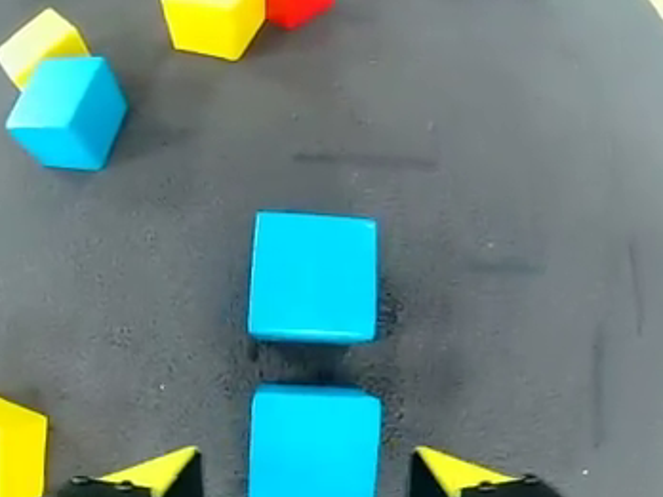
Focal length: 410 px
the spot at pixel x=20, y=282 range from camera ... 11.2 cm
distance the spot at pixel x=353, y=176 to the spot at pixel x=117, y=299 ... 8.8 cm
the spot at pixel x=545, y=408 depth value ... 12.2 cm
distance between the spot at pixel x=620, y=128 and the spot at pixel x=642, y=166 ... 2.3 cm
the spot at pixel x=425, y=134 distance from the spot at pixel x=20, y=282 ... 15.8 cm
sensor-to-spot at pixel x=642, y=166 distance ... 16.5 cm
